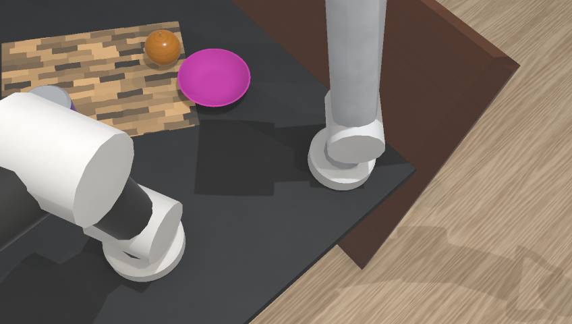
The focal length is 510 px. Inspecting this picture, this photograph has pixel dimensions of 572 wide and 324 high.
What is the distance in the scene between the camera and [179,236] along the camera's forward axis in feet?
2.41

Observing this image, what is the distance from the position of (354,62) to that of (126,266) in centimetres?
41.9

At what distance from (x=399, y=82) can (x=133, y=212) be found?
1.978ft

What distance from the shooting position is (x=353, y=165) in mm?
806

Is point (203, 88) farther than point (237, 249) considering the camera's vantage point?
Yes

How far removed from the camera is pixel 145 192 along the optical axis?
655 millimetres

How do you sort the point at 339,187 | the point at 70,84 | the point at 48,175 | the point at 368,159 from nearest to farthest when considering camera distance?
the point at 48,175 < the point at 368,159 < the point at 339,187 < the point at 70,84

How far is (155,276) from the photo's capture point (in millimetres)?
722

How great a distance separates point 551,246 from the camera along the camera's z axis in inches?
70.38

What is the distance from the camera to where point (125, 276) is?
2.363 ft

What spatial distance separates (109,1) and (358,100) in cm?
59.6

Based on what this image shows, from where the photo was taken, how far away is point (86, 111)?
0.86 meters

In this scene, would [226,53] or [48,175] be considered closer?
[48,175]

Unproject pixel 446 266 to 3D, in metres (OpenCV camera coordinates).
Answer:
(0.544, 0.354, 1.721)

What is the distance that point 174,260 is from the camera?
2.372 ft

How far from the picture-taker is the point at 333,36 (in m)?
0.56

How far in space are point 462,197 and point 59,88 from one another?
1493mm

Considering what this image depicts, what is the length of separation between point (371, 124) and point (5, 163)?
460 mm

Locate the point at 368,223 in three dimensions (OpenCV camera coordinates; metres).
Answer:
(0.235, 0.174, 1.442)

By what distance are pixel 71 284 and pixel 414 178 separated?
28.82 inches

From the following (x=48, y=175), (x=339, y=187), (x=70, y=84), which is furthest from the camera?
(x=70, y=84)

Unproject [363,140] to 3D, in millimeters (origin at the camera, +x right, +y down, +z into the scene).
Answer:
(107, -30, 705)
